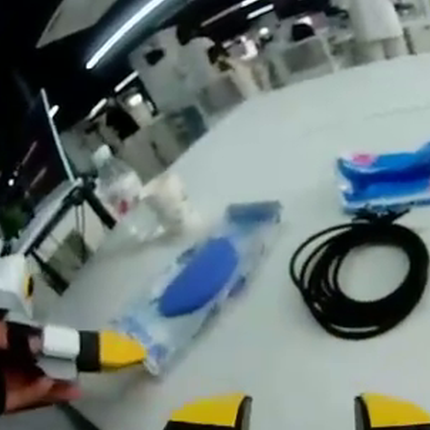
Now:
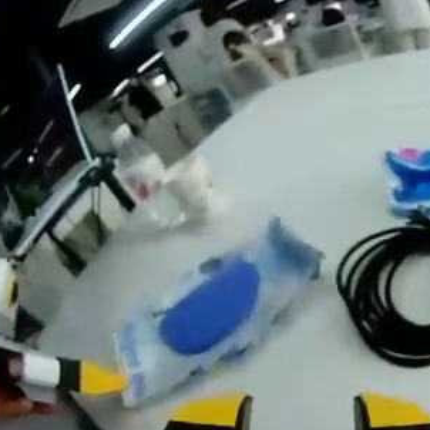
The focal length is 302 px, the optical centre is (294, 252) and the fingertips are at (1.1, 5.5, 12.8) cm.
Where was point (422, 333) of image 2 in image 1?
[363, 308]
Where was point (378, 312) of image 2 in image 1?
[326, 294]
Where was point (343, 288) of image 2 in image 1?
[297, 279]
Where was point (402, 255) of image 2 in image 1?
[350, 247]
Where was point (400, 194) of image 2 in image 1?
[351, 195]
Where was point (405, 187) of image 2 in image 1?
[355, 189]
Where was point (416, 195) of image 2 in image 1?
[366, 195]
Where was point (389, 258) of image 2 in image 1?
[339, 250]
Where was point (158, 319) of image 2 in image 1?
[154, 306]
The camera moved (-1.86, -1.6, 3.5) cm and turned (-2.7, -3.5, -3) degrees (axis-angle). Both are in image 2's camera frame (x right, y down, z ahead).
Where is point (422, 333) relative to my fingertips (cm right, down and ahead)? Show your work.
In image 1: (363, 308)
Lens distortion: too large to triangulate
Depth by eye ≈ 16.7 cm
Right of the camera ≈ 7.7 cm
Down from the camera ≈ 4.9 cm
Offset = (right, down, depth) - fingertips = (7.7, 4.9, 16.7) - (1.1, 5.5, 12.8) = (6.6, -0.6, 3.9) cm
If I closed now, would that point be between the fingertips? no
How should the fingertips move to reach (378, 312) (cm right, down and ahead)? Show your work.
In image 1: (326, 294)
Lens distortion: too large to triangulate
Depth by eye ≈ 19.1 cm
Right of the camera ≈ 5.5 cm
Down from the camera ≈ 4.0 cm
Offset = (right, down, depth) - fingertips = (5.5, 4.0, 19.1) - (1.1, 5.5, 12.8) = (4.4, -1.5, 6.3) cm
If I closed now, would that point be between the fingertips? no
